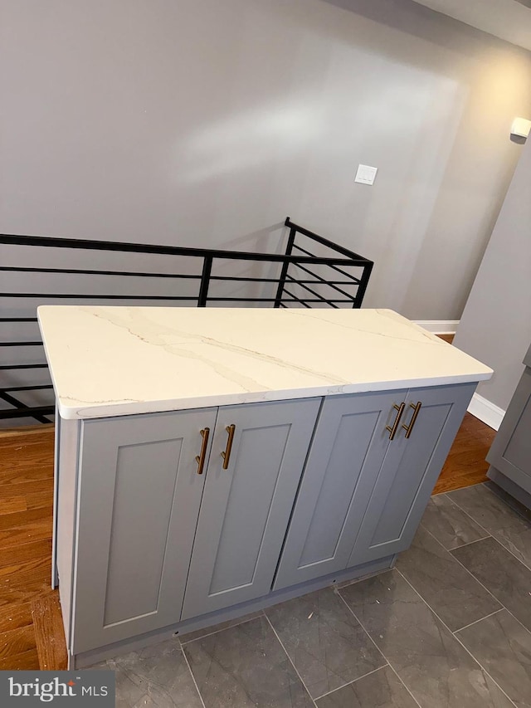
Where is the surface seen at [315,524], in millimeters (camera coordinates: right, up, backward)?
(165, -559, -1629)

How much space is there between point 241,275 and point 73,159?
1277 millimetres

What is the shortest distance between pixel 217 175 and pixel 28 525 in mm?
2222

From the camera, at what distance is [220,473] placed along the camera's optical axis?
1319 mm

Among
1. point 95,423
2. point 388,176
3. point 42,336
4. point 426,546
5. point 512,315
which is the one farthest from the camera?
point 388,176

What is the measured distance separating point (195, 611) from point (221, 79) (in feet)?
8.96

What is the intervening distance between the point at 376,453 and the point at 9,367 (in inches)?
63.5

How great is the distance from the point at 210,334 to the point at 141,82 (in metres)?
1.87

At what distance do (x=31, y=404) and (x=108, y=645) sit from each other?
212 centimetres

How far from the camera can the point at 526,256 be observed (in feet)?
9.96

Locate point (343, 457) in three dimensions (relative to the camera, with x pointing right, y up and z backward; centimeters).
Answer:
(25, -32, -155)

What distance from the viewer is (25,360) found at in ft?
9.69

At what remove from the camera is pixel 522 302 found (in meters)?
3.08

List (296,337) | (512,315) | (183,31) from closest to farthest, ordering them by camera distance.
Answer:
(296,337)
(183,31)
(512,315)

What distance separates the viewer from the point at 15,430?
2396 mm

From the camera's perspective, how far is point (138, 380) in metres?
1.17

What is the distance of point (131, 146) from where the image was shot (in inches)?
109

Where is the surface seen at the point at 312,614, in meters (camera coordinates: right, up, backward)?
(0.17, -0.93, -1.77)

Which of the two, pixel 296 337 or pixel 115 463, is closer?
pixel 115 463

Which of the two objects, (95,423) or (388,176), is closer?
(95,423)

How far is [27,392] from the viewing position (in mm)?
3141

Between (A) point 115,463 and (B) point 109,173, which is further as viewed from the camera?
(B) point 109,173

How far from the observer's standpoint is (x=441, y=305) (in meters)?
4.77
